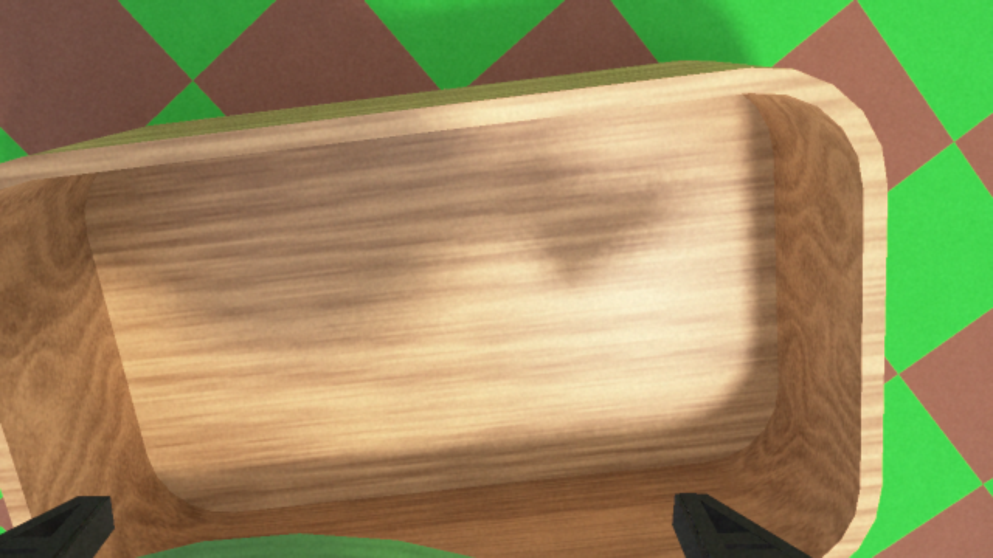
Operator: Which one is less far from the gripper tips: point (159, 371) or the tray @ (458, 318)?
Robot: Looks like the tray @ (458, 318).
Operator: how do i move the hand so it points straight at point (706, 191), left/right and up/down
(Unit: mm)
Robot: Just 59 millimetres to the right and 35 millimetres up.
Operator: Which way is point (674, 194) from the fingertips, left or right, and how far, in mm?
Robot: Looks like 53 millimetres to the right.
